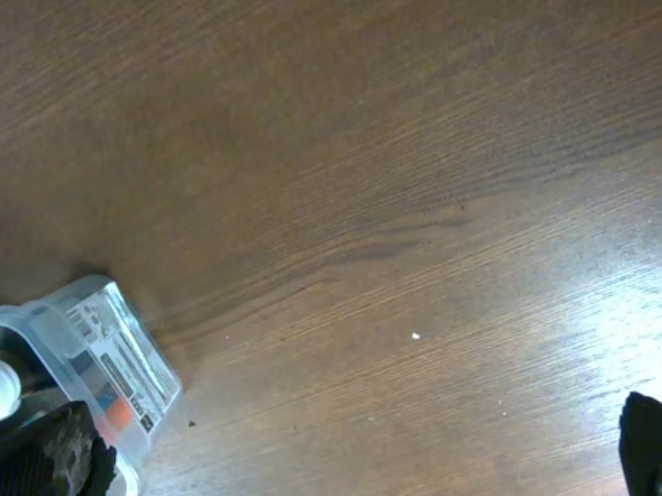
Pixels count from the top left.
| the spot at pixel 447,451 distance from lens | 36.9 cm. |
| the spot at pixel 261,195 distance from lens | 33.0 cm. |
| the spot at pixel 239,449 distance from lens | 38.8 cm. |
